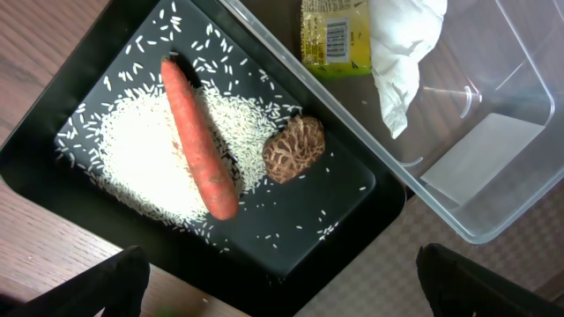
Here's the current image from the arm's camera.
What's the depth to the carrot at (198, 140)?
Roughly 22.0 cm
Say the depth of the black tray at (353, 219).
Roughly 29.7 cm
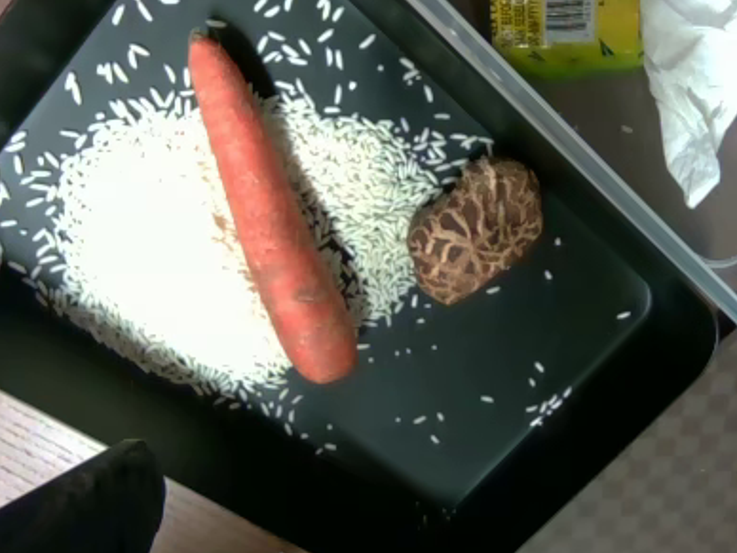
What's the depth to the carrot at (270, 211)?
Roughly 22.8 cm
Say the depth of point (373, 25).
Roughly 22.7 cm
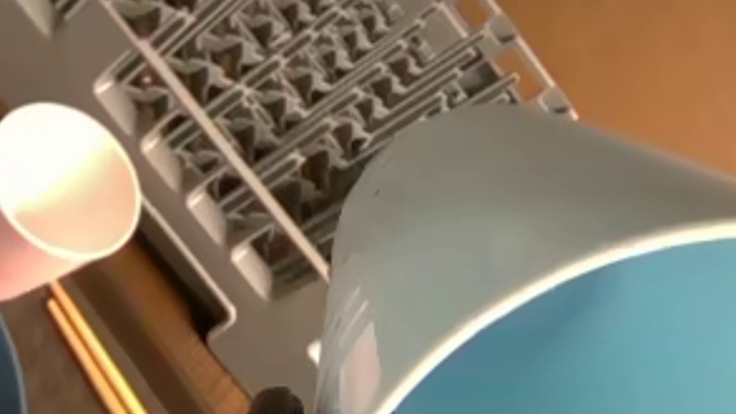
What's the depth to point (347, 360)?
Roughly 8.8 cm
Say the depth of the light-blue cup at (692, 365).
Roughly 13.7 cm
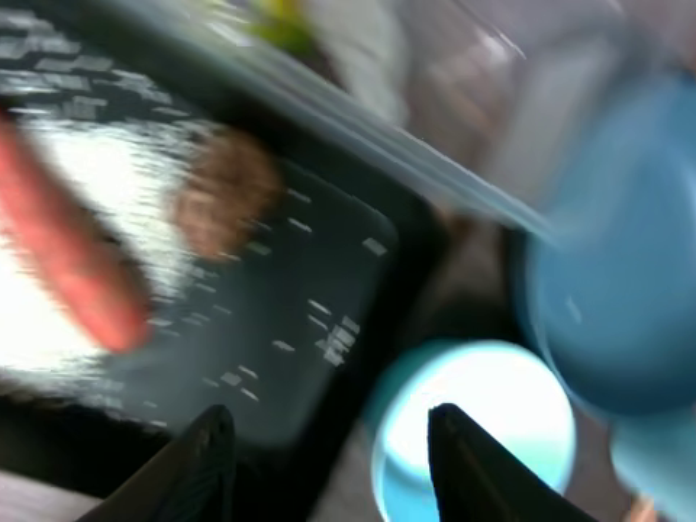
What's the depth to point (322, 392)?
Roughly 26.9 cm
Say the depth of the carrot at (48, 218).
Roughly 20.1 cm
